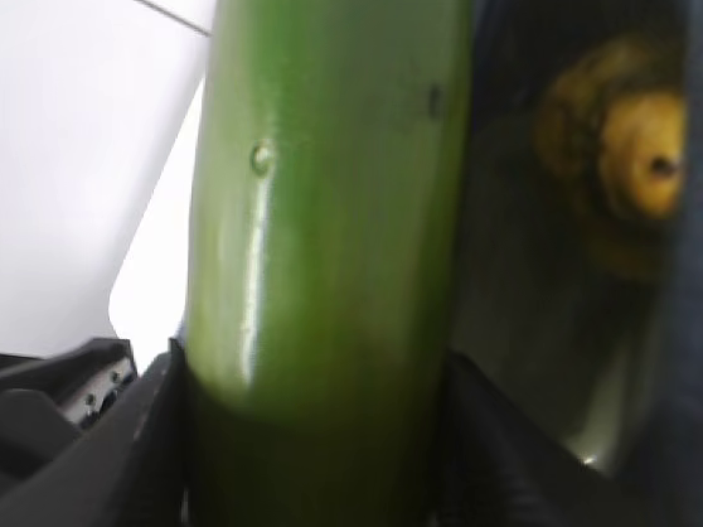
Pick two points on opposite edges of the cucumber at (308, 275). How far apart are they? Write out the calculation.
Real size ≈ 4.1 cm
Opposite edges: (189, 264), (449, 288)
Size in the image = √((449 − 189)² + (288 − 264)²) = 261 px
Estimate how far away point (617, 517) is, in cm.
6.7
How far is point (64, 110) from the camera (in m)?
0.607
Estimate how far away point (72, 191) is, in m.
0.655
